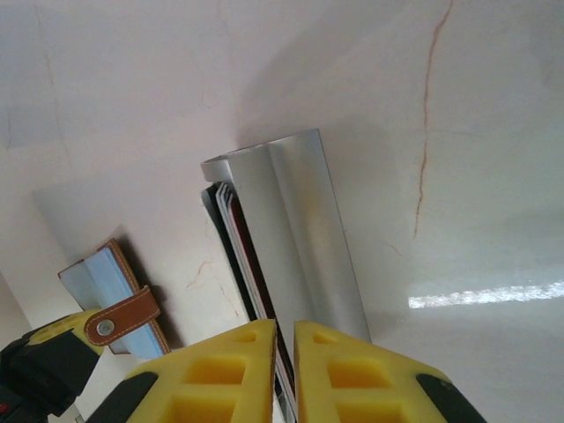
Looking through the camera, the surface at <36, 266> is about 46.7 cm away.
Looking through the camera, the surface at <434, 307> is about 12.2 cm away.
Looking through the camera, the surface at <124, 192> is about 23.4 cm away.
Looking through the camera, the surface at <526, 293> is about 10.2 cm away.
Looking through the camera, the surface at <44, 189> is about 33.6 cm away.
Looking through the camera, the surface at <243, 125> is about 14.7 cm away.
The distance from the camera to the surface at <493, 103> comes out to 9.1 cm.
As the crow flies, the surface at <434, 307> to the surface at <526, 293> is 2.9 cm.
